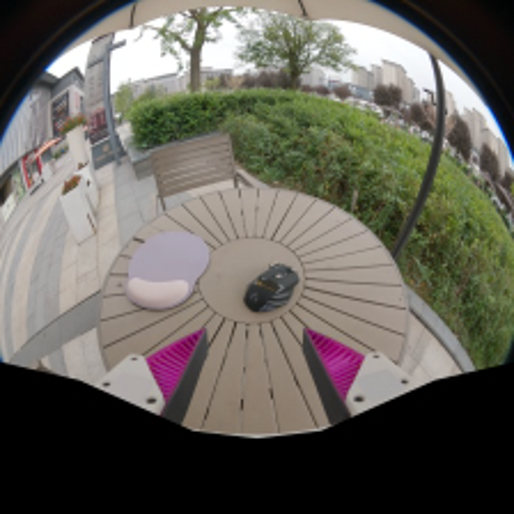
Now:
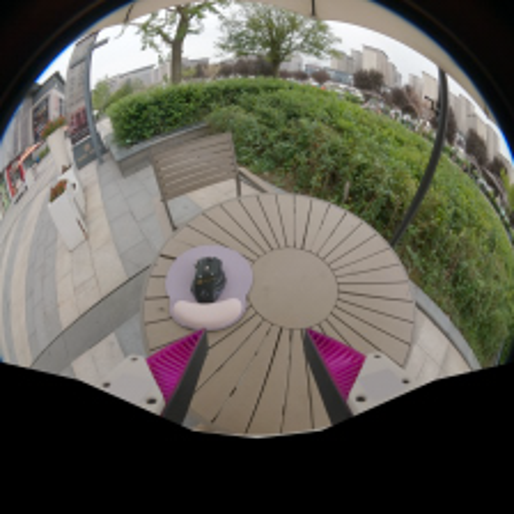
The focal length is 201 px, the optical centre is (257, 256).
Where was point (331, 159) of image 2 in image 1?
[340, 168]
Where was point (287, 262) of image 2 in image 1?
[251, 251]
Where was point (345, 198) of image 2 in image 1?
[353, 207]
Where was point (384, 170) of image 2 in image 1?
[392, 178]
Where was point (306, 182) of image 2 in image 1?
[314, 191]
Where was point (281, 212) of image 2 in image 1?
[259, 204]
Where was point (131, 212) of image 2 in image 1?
[140, 212]
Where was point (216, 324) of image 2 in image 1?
[159, 303]
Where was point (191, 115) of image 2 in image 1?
[207, 123]
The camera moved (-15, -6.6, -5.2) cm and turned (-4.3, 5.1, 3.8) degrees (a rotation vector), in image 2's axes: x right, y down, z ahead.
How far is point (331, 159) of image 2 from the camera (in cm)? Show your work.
In image 1: (340, 168)
Lens distortion: too large to triangulate
Estimated depth: about 169.3 cm
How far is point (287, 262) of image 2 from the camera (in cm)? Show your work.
In image 1: (251, 251)
Lens distortion: small
With the camera's turn undone = (251, 251) rotated by (4.3, -5.1, -3.8) degrees = (232, 237)
Disparity in x = 232 - 287 = -55 px
Pixels from centre = 232 - 257 = -25 px
Depth = (focal length * move right - pixels from centre * move ahead) / disparity = (201 * (-15) - (-25) * (-5.2)) / (-55) = (-3015 - 130) / (-55) = -3145 / (-55) = 57.2 cm
